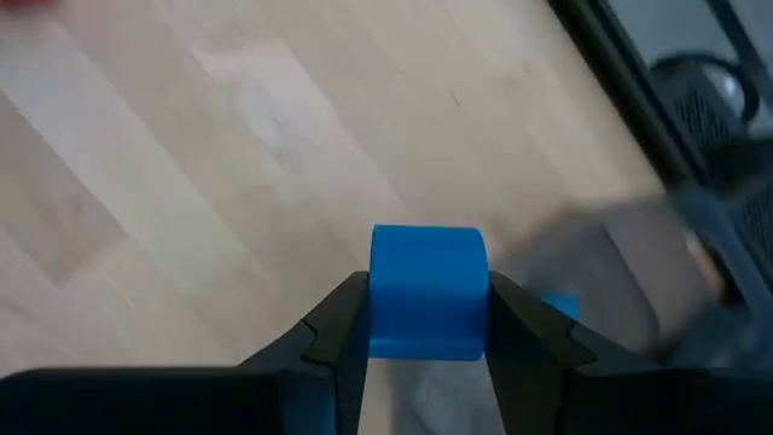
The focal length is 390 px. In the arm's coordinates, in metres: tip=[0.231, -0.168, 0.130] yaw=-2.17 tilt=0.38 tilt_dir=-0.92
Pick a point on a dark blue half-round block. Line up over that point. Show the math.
Dark blue half-round block: at (428, 284)
Going straight down, the gripper lands at: (427, 287)
Error right in the image ≈ -0.004 m
Error up in the image ≈ 0.004 m
Image right, in the arm's axes = (cos(yaw), sin(yaw)) = (cos(-2.17), sin(-2.17)) = (-0.564, -0.826)
Image up, in the arm's axes = (-sin(yaw), cos(yaw)) = (0.826, -0.564)
Move = error right · image right + error up · image up = -0.004 · (-0.564, -0.826) + 0.004 · (0.826, -0.564) = (0.006, 0.001) m
Target = tip + move = (0.231, -0.168) + (0.006, 0.001) = (0.237, -0.167) m
Length of the move = √(0.006² + 0.001²) = 0.006 m
Lined up before moving (within 0.02 m)? 0.006 < 0.02, so yes
